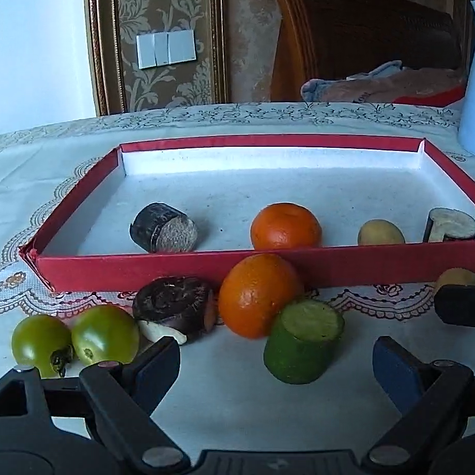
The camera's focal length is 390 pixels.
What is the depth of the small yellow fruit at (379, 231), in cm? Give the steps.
True span: about 2.8 cm
Edge pixels: (358, 233), (401, 231)
Apparent span = sqrt((401 - 358)^2 + (233 - 231)^2) = 43 px
Depth = focal length * true span / apparent span = 390 * 2.8 / 43 = 25.4 cm
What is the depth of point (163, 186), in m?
0.346
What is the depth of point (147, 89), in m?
0.897
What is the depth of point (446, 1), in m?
2.113
